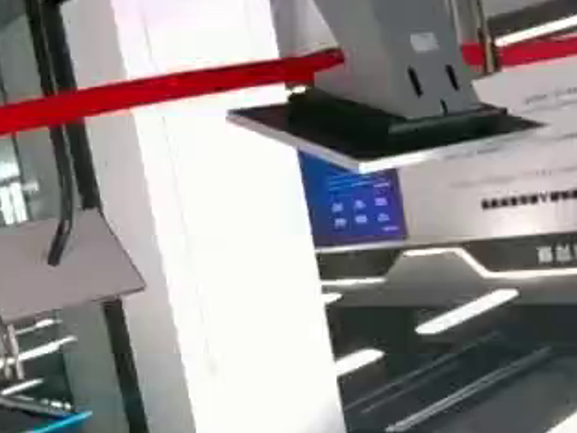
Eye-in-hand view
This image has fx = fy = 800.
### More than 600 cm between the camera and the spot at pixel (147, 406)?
No.

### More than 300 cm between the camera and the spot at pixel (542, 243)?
Yes.

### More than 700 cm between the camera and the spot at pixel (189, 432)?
No.

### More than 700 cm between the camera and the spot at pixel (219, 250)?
No.

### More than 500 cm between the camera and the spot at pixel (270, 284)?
No.

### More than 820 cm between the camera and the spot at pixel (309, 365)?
No.

